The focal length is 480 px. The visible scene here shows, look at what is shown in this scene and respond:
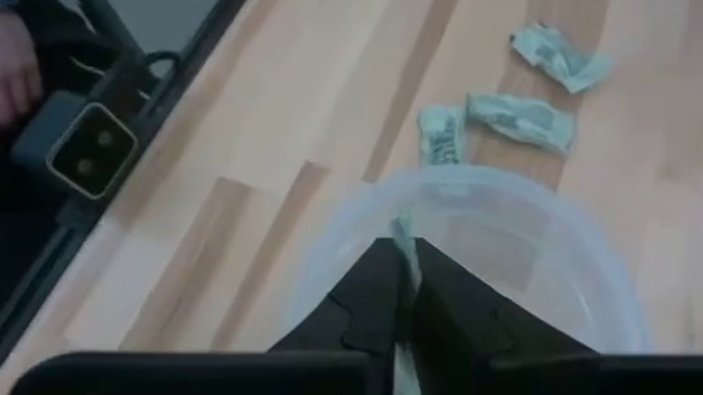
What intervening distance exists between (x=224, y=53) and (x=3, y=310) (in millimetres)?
199

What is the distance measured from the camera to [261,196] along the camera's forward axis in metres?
0.271

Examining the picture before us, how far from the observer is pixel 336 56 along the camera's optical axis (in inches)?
12.02

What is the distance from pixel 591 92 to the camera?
0.892ft

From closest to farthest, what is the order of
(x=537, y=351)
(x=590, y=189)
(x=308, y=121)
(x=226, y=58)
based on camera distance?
(x=537, y=351), (x=590, y=189), (x=308, y=121), (x=226, y=58)

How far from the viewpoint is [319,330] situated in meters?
0.065

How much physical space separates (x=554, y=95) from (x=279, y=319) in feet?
0.650

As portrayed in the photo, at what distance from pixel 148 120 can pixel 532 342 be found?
282mm

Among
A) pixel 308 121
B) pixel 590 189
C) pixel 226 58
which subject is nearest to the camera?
pixel 590 189

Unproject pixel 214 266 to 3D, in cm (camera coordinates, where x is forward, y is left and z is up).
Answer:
(25.9, 7.4, -3.7)

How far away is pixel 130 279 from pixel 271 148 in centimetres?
10.6

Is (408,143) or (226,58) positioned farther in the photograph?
(226,58)

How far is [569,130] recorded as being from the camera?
261 millimetres

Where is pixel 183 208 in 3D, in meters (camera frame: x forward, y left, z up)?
(0.275, 0.096, -0.006)

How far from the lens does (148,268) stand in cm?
26.4

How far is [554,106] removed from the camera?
0.886 feet

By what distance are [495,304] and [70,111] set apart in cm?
24.6

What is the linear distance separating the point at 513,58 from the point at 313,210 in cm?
15.4

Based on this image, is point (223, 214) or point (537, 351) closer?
point (537, 351)

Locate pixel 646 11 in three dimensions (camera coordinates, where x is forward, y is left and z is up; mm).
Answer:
(291, -185, 117)

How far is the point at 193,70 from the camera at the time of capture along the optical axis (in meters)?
0.316

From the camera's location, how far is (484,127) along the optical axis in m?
0.269

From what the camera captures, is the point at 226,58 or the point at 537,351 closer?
the point at 537,351
